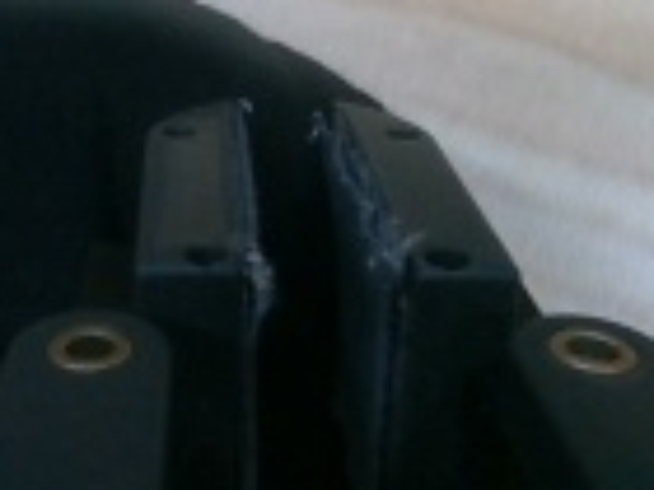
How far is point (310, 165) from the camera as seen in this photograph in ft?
0.329

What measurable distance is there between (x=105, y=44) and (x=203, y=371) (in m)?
0.047

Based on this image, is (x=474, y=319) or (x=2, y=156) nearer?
(x=474, y=319)

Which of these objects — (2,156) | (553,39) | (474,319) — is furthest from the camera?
(553,39)

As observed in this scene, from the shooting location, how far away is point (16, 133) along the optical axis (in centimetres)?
10.5

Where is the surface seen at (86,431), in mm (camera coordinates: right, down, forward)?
(-15, 12, 62)

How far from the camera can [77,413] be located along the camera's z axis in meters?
0.064

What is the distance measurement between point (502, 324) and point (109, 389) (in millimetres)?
29

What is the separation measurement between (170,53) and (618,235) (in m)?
0.055

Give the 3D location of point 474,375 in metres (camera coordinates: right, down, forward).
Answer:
(0.011, 0.010, 0.079)

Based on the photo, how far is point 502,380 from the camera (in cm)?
7.4

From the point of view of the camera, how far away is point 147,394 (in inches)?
2.61

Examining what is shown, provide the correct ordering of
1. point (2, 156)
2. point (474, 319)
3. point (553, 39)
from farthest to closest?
point (553, 39) → point (2, 156) → point (474, 319)

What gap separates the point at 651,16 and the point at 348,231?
0.200 feet

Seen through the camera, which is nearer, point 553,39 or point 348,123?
point 348,123

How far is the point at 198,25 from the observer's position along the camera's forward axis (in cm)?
10.9

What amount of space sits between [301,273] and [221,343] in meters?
0.022

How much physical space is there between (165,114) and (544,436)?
5.4 cm

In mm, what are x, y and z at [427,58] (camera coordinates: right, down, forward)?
(12, -23, 128)

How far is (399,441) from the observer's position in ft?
0.267

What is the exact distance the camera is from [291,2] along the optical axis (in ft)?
0.430

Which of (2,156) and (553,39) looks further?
(553,39)

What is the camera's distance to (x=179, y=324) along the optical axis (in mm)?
75
